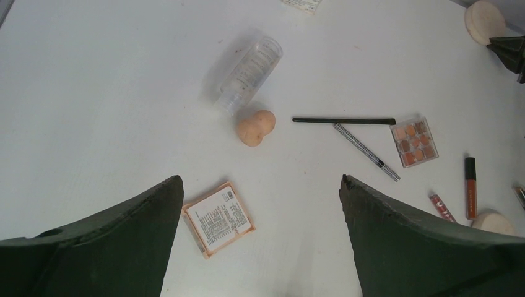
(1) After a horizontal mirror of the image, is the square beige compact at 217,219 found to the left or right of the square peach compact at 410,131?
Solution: right
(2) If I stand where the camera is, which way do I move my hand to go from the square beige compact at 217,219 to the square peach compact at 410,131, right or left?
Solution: right
